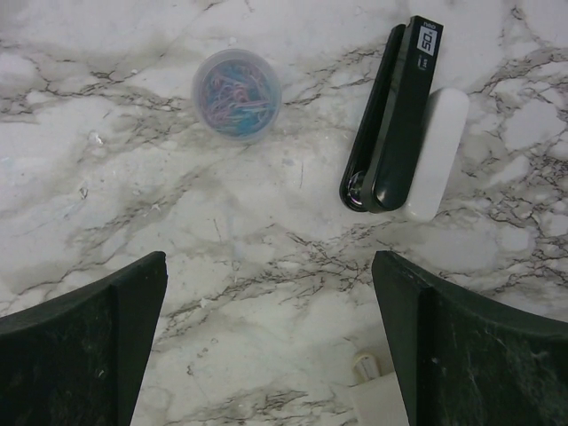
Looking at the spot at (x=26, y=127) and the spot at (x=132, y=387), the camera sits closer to the spot at (x=132, y=387).
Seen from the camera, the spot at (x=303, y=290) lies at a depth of 12.2 in.
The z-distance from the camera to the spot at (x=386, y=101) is 10.4 in.
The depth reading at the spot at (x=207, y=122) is 9.1 in.
